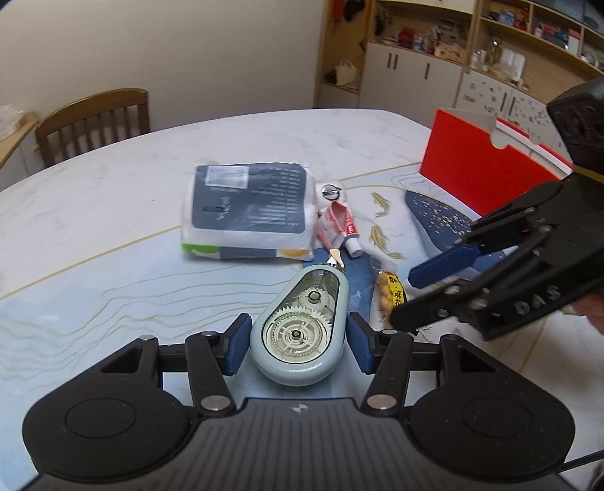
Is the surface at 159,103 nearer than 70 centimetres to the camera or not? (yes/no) No.
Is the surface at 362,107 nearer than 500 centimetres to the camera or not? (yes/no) Yes.
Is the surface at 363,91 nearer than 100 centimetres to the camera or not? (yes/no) No.
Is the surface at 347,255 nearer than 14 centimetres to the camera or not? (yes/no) No.
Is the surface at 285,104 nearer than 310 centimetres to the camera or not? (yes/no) Yes.
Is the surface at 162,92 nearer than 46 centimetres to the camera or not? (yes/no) No.
